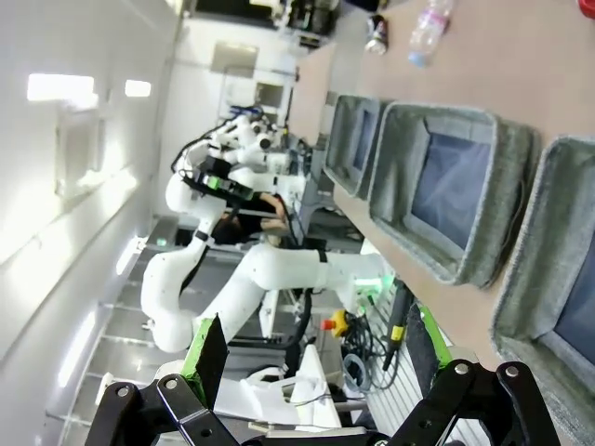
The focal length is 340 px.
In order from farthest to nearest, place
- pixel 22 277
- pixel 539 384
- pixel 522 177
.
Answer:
pixel 22 277 > pixel 522 177 > pixel 539 384

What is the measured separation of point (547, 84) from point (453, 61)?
0.764 ft

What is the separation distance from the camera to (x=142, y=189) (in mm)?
5078

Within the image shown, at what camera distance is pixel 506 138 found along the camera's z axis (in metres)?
0.316

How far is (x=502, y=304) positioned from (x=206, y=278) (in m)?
4.767

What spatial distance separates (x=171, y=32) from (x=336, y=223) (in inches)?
197.00

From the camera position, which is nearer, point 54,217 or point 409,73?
point 409,73

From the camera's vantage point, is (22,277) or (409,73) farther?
(22,277)

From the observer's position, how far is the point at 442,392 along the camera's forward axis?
0.084m

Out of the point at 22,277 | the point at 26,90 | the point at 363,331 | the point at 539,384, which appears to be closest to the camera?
the point at 539,384

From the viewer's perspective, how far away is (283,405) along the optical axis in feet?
3.156

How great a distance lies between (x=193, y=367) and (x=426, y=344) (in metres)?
0.083

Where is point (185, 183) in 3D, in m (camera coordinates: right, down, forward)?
(-0.281, -0.122, 0.837)

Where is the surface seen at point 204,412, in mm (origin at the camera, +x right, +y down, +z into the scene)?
(-25, 51, 84)

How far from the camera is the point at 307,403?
0.962 metres

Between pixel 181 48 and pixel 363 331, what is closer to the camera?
pixel 363 331

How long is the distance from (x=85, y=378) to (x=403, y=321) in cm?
327.2

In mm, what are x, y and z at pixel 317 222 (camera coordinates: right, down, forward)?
(152, -57, 2272)

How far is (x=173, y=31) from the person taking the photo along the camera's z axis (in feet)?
16.913

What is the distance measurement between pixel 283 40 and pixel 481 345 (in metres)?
6.651

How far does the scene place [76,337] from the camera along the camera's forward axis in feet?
9.301

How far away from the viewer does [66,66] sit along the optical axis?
208.8cm

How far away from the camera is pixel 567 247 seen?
0.271m
